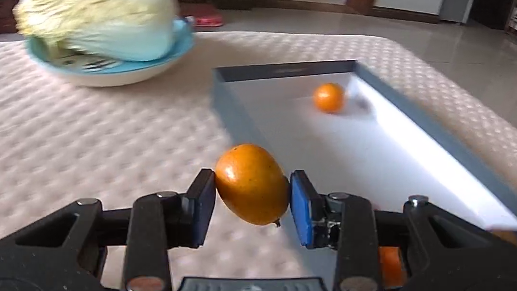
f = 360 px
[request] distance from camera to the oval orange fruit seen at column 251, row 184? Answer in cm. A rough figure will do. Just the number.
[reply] 14
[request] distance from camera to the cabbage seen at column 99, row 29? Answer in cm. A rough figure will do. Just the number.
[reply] 35
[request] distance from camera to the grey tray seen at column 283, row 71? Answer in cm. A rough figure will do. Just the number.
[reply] 37
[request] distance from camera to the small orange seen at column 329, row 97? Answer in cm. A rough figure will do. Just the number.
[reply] 35
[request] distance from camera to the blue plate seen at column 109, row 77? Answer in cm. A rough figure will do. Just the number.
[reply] 33
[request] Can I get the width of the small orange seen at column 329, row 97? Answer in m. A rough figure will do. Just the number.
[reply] 0.03
